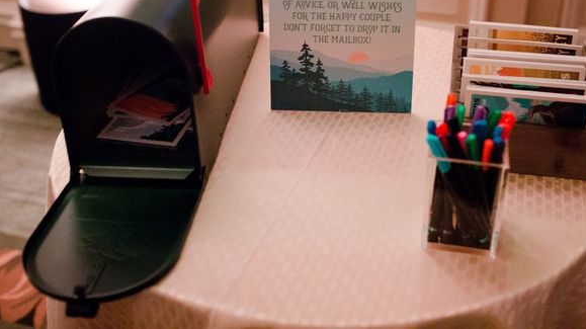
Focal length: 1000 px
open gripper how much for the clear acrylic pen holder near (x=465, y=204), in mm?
77 mm wide.
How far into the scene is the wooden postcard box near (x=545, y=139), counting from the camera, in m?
That's 1.173 m.
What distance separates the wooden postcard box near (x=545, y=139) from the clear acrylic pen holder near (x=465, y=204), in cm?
The distance is about 16.2 cm.
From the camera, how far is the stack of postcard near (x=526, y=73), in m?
Roughly 1.222 m.
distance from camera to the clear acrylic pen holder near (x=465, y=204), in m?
The camera is 1.070 m from the clear acrylic pen holder near (x=465, y=204).
